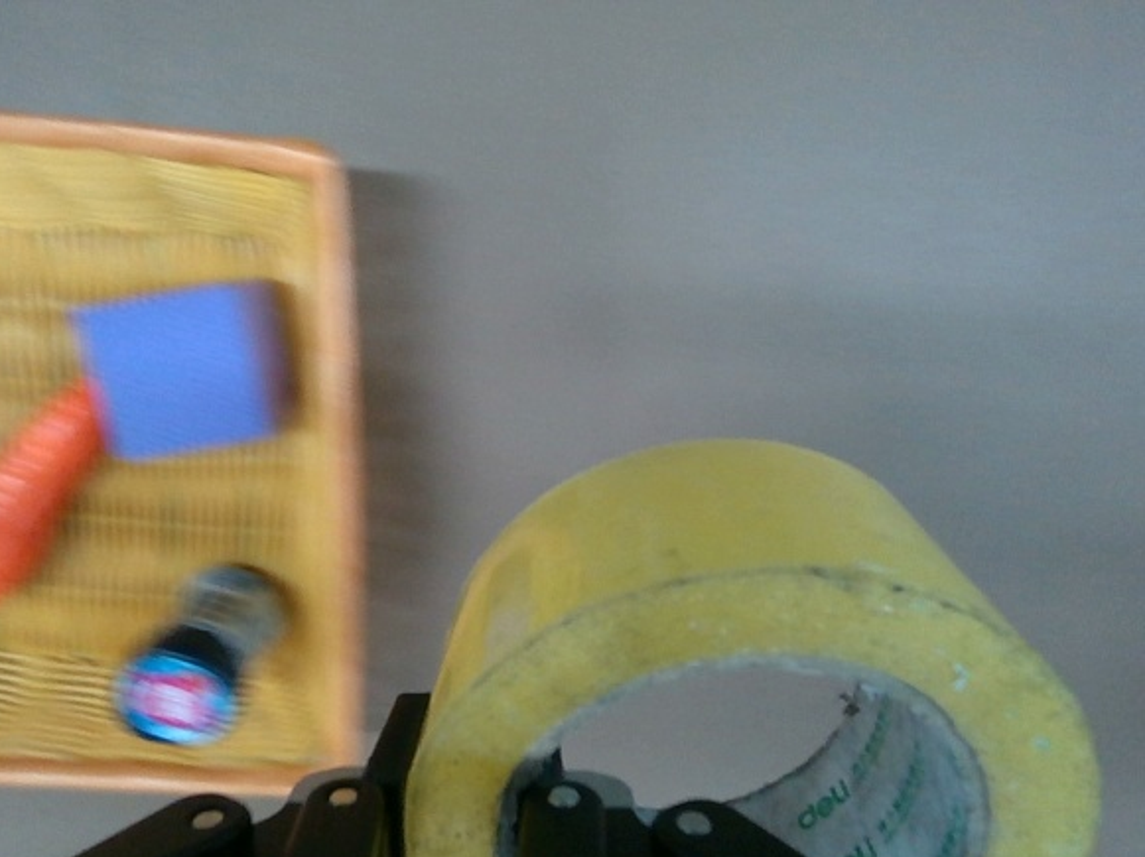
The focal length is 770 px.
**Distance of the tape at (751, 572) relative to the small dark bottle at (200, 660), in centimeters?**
26.7

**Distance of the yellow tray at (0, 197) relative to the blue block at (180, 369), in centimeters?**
11.2

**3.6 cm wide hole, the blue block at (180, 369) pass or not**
no

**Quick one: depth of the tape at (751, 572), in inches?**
4.0

